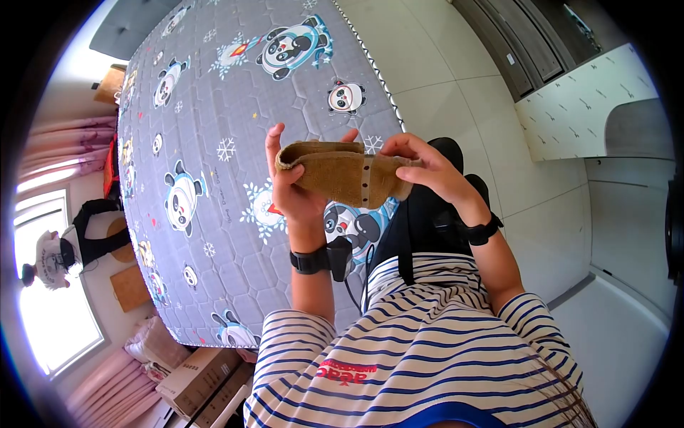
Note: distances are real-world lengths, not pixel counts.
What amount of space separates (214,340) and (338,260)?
0.907 metres

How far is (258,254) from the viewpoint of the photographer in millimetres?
661

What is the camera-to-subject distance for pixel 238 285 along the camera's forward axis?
694mm

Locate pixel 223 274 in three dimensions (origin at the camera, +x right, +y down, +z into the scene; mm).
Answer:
(-461, 164, 699)

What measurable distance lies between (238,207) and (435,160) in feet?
1.994

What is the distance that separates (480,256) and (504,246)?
0.046 metres

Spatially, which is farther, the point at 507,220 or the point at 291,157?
the point at 507,220

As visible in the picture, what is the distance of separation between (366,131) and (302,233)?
367 millimetres

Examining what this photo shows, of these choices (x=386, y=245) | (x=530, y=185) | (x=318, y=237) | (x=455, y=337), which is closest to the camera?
(x=455, y=337)

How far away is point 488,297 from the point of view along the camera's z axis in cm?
33.3

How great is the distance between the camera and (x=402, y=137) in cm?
25.3

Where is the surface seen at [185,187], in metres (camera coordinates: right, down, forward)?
(-0.636, -0.164, 0.666)

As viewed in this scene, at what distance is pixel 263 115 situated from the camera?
0.571 metres

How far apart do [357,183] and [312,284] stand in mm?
174

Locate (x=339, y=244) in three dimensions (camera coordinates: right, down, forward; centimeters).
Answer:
(-1.4, 2.2, 31.9)

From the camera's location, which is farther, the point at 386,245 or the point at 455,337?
the point at 386,245

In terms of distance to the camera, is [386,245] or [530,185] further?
[530,185]

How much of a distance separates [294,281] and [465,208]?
0.946 feet

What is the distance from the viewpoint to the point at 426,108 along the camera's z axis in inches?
89.34

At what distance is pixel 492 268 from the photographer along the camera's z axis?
0.992ft

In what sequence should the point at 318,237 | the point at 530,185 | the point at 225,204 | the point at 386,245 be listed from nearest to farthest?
the point at 318,237 < the point at 386,245 < the point at 225,204 < the point at 530,185

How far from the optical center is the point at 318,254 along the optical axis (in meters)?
0.329

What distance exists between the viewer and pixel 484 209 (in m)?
0.276
